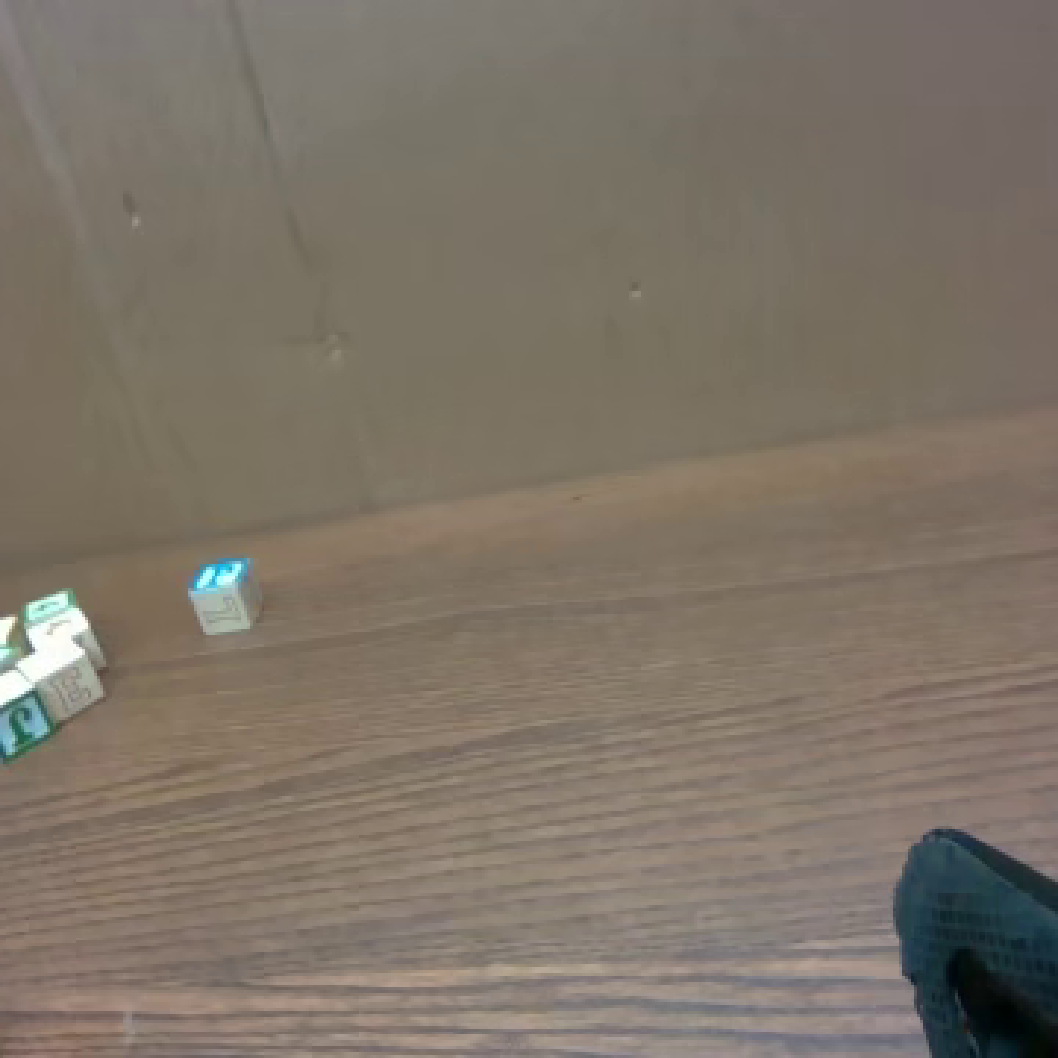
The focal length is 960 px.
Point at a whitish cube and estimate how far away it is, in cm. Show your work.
Position in the image: (57, 665)
Opposite edges: (41, 647), (83, 707)
Size in the image = sqrt((83 - 41)^2 + (707 - 647)^2) = 73 px
Physical size ≈ 3.9 cm
Distance = focal length * physical size / size in the image = 960 * 3.9 / 73 = 51.3 cm
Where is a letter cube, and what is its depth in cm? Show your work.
Position in the image: (227, 598)
Opposite edges: (214, 563), (236, 630)
Size in the image = sqrt((236 - 214)^2 + (630 - 563)^2) = 71 px
Physical size ≈ 4.0 cm
Distance = focal length * physical size / size in the image = 960 * 4.0 / 71 = 54.1 cm
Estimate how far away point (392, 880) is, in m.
0.35
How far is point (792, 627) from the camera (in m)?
0.43
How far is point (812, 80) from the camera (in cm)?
51.1
